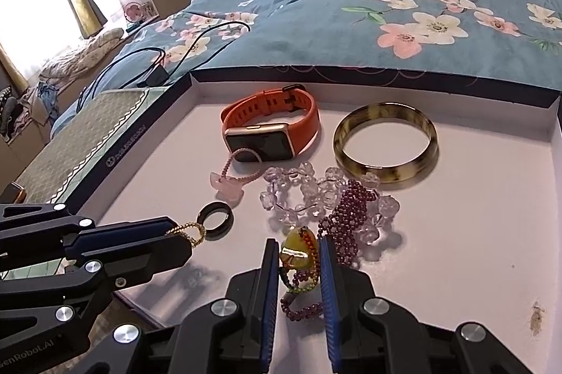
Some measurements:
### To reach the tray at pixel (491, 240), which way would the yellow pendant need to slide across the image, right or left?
right

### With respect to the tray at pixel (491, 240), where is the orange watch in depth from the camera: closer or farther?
farther

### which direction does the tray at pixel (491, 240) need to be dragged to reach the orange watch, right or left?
left

